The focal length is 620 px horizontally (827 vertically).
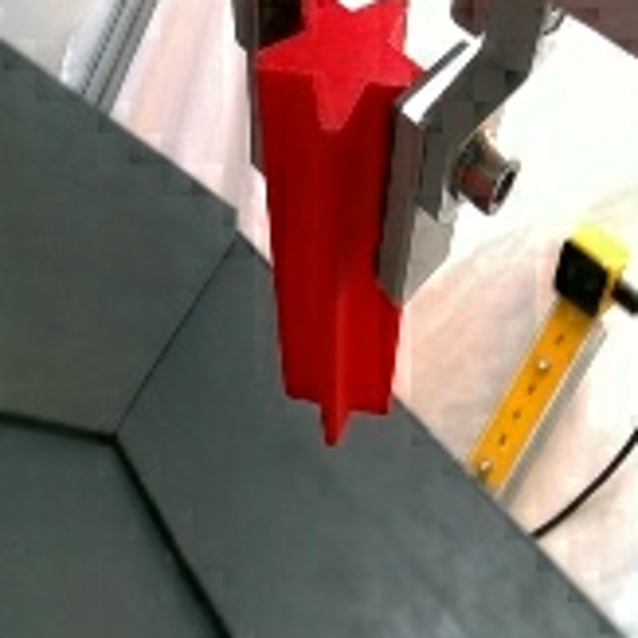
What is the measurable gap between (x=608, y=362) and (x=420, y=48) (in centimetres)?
32.6

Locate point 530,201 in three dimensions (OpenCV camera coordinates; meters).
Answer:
(0.197, -0.082, 0.578)

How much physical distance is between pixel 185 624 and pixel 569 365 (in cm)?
33.8

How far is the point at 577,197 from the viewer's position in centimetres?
56.1

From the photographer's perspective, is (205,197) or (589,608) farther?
(205,197)

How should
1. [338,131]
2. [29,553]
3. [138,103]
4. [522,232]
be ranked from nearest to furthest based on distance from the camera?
[338,131] → [29,553] → [522,232] → [138,103]

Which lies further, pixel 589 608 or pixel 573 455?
pixel 573 455

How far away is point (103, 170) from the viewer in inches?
19.96

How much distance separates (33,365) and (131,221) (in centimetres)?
13.4

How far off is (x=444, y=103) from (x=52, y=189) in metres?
0.42

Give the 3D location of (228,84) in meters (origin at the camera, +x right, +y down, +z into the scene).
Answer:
(-0.128, -0.250, 0.868)

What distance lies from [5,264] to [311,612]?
0.28 m

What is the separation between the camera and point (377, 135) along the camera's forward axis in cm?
12.0

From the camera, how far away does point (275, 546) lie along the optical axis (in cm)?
43.4

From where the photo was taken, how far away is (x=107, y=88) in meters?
0.96

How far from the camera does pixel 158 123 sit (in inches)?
35.99

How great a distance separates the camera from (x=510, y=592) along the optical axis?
419 millimetres

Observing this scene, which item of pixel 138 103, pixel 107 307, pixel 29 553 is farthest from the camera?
pixel 138 103

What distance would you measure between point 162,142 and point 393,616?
0.67 m

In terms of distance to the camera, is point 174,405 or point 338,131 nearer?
point 338,131

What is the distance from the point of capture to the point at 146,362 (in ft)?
1.72

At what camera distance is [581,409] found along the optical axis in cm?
54.0

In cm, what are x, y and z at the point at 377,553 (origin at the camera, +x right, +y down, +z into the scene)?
(4.1, 12.4, 43.3)
